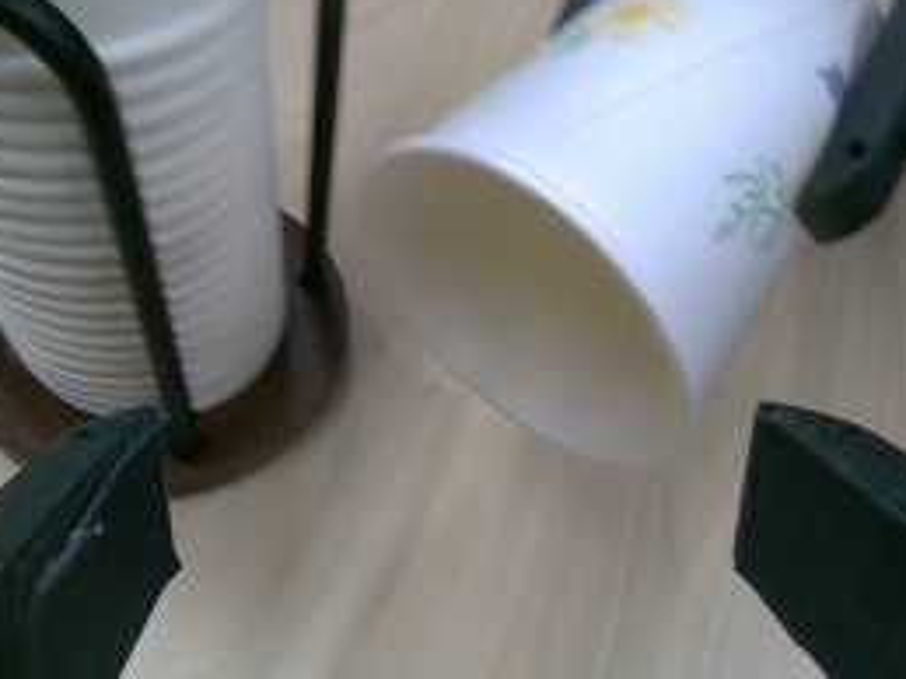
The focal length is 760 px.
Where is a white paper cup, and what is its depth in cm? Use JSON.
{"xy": [578, 218], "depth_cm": 9.8}
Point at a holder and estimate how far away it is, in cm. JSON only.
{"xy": [229, 439], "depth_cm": 19.3}
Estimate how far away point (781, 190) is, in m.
0.119
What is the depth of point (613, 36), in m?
0.118
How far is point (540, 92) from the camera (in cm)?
11.1
